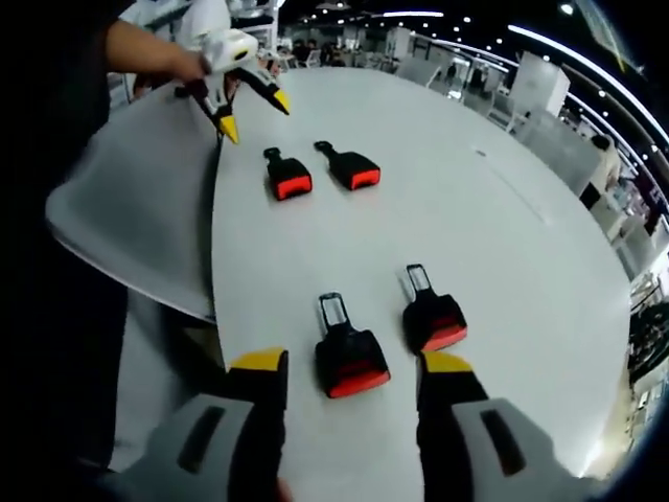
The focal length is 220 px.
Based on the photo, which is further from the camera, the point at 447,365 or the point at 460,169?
the point at 460,169

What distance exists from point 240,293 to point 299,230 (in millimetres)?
96

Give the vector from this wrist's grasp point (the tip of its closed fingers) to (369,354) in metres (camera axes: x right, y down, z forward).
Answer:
(0.016, 0.010, 0.026)

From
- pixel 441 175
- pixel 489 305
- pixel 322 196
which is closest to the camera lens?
pixel 489 305

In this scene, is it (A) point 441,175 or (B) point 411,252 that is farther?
(A) point 441,175

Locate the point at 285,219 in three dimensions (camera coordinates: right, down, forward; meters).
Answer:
(-0.066, -0.044, 0.255)

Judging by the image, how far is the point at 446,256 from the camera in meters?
0.243

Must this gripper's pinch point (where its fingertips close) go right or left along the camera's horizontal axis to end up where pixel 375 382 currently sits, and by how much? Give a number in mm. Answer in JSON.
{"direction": "right", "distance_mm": 21}

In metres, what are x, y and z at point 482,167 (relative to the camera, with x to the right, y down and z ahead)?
(0.323, -0.204, 0.405)

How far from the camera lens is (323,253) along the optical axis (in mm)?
231

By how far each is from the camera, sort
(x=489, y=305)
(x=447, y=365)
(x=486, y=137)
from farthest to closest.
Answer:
1. (x=486, y=137)
2. (x=489, y=305)
3. (x=447, y=365)

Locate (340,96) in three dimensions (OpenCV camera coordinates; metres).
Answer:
(-0.005, -0.544, 0.613)

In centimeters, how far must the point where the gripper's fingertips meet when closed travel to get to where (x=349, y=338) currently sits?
3.4

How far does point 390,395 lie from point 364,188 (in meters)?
0.257

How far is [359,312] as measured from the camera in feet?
0.646

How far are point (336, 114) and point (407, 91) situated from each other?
25.32 inches

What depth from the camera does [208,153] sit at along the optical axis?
342 millimetres

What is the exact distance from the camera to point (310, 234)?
0.803 feet

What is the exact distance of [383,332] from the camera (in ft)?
0.615

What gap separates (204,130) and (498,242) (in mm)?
576

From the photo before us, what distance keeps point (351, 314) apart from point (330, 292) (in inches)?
1.13

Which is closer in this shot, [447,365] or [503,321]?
[447,365]

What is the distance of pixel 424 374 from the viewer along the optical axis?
7.8cm

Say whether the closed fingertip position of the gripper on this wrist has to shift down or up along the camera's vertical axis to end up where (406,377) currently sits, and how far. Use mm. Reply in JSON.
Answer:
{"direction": "down", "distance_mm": 42}

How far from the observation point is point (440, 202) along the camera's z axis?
0.301 meters

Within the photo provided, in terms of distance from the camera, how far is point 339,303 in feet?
0.651

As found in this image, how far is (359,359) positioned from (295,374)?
0.056 meters
